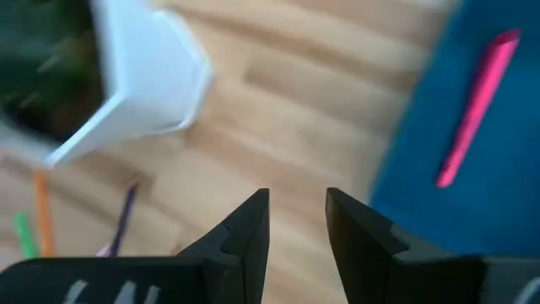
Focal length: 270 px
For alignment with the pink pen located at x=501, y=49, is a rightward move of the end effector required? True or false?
true
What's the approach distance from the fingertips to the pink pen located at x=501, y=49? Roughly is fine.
Approx. 15 cm.
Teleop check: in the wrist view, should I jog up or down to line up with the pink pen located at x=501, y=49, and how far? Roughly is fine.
Moving 6 cm up aligns it.
